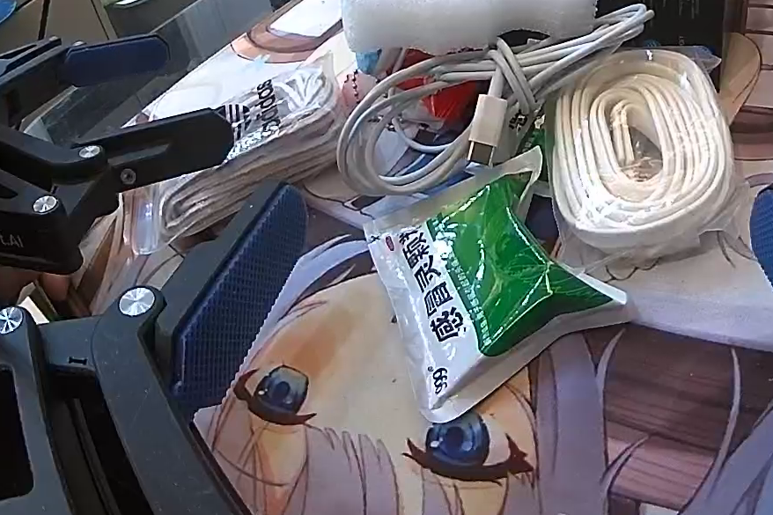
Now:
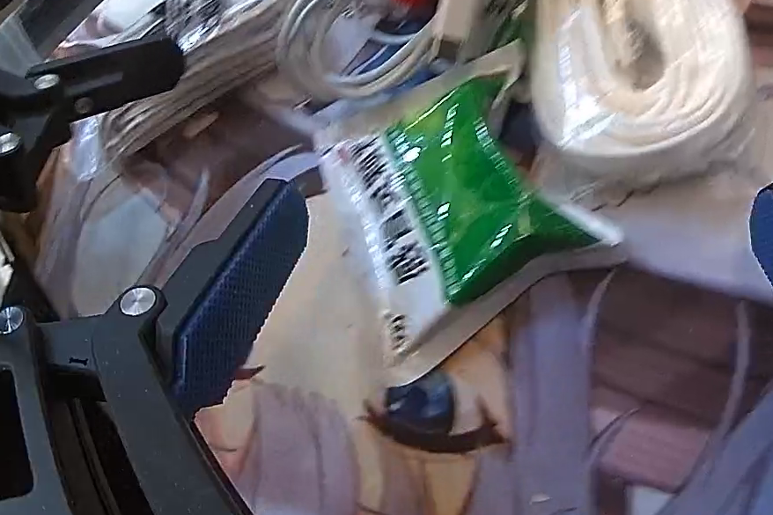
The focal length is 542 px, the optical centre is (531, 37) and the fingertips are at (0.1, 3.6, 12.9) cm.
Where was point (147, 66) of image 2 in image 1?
[192, 139]
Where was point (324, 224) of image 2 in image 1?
[373, 296]
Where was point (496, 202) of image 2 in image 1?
[522, 271]
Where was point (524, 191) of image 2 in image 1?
[546, 262]
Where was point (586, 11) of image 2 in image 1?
[596, 119]
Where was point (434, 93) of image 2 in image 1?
[469, 190]
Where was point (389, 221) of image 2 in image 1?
[431, 292]
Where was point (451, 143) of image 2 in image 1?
[484, 229]
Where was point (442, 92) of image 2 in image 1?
[476, 189]
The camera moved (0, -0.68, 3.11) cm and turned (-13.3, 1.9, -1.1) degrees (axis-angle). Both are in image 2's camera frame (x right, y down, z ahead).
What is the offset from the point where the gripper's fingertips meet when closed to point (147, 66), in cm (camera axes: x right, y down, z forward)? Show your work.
Match in image 1: (192, 139)
Lens distortion: too large to triangulate
Depth ≈ 13.3 cm
Right of the camera ≈ -11.6 cm
Down from the camera ≈ 0.9 cm
Offset = (right, down, depth) − fingertips = (-11.6, 0.9, 13.3) − (0.1, 3.6, 12.9) = (-11.7, -2.7, 0.4) cm
Is that point where the fingertips would close? no
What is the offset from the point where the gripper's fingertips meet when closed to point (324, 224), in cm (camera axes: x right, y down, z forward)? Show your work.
Match in image 1: (373, 296)
Lens distortion: too large to triangulate
Depth ≈ 13.7 cm
Right of the camera ≈ -5.8 cm
Down from the camera ≈ 5.2 cm
Offset = (right, down, depth) − fingertips = (-5.8, 5.2, 13.7) − (0.1, 3.6, 12.9) = (-5.9, 1.6, 0.8) cm
Is that point where the fingertips would close? no
